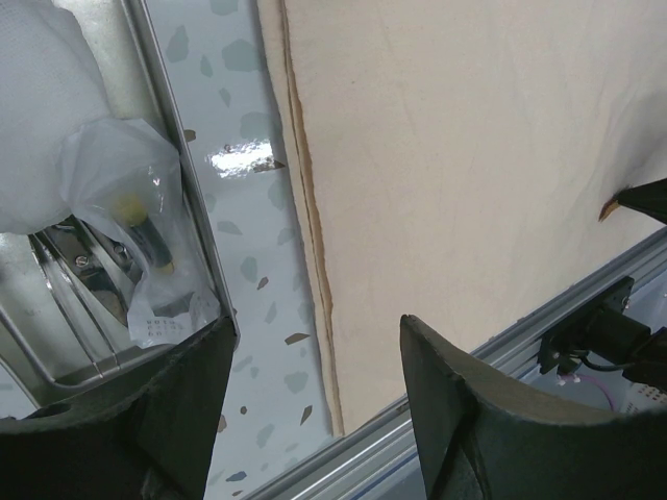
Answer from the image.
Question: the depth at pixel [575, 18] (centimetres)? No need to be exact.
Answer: 29

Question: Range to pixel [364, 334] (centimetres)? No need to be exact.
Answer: 30

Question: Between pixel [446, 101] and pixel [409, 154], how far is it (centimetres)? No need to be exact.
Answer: 4

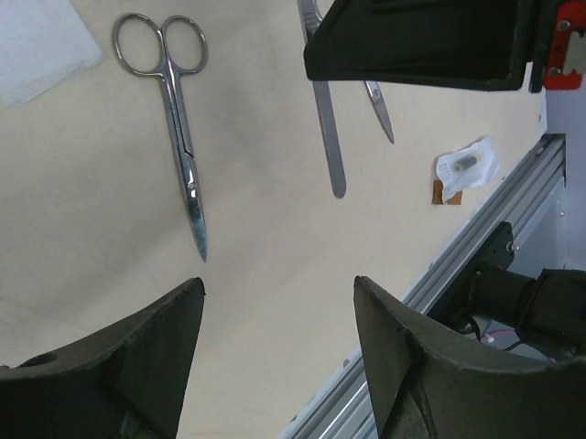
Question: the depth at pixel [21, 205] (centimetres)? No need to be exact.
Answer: 16

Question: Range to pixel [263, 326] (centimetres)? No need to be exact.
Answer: 26

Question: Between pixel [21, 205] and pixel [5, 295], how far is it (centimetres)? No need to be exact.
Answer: 4

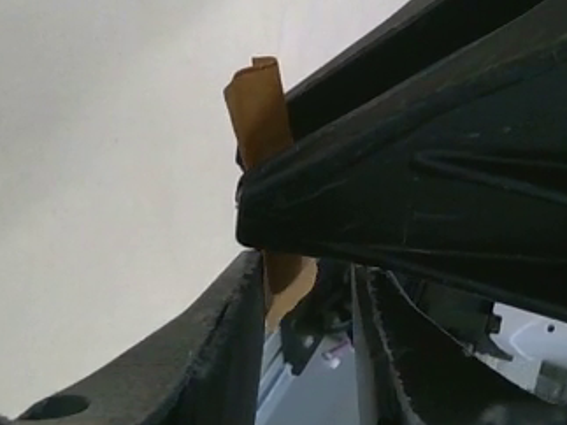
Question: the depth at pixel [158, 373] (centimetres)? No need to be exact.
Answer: 9

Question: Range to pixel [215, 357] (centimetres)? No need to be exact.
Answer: 9

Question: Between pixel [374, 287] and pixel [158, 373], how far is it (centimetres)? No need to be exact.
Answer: 4

